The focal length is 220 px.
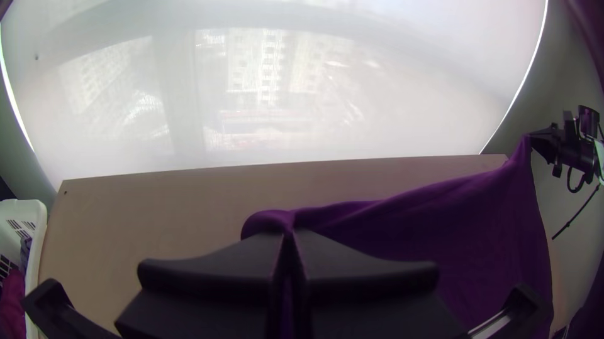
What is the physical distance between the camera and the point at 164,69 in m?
0.343

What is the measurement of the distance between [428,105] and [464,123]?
0.288 m

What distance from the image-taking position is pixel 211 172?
0.871 ft

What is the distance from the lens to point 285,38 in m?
0.360

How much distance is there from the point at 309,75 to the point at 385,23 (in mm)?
216

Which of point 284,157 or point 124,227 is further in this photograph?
point 284,157

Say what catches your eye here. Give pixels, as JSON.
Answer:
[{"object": "purple-looking t-shirt", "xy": [441, 219]}]

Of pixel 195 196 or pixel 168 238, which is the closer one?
pixel 168 238

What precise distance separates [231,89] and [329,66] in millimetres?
216

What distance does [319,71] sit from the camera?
429mm

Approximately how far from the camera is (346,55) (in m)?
0.407

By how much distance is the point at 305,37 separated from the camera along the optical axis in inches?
14.41

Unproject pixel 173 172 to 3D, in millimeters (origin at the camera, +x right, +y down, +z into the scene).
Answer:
(-147, -2, 257)

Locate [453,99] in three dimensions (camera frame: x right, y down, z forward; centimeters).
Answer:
(56.2, -25.1, 53.8)

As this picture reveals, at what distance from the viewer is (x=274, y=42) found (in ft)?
1.189

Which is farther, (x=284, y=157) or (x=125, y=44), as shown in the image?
(x=284, y=157)

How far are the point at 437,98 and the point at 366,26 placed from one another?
1.173 ft

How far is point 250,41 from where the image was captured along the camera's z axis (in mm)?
351
